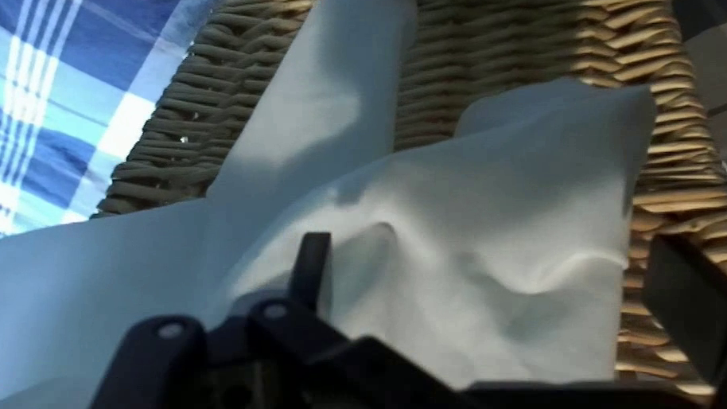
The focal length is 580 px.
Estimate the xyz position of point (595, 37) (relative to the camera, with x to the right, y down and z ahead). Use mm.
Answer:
(136, -99, 338)

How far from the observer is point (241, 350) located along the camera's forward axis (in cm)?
11.3

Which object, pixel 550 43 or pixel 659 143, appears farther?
pixel 550 43

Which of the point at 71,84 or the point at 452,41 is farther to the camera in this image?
the point at 71,84

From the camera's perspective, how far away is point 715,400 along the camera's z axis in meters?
0.084

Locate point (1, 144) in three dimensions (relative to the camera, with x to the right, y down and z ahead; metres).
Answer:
(-0.422, -0.070, 0.692)

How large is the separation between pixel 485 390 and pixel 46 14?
1.746 ft

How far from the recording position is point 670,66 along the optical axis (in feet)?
1.022

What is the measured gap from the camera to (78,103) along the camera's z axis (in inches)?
23.25

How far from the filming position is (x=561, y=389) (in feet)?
0.315

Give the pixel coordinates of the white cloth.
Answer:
[499,202]

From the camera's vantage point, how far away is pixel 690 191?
10.63 inches

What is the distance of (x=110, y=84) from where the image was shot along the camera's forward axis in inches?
21.95

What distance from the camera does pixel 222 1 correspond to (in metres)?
0.422

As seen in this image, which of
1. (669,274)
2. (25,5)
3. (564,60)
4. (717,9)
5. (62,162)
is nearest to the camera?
(669,274)

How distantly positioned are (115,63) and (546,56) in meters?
0.388

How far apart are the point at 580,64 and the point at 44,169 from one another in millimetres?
647

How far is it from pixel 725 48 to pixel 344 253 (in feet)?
1.265
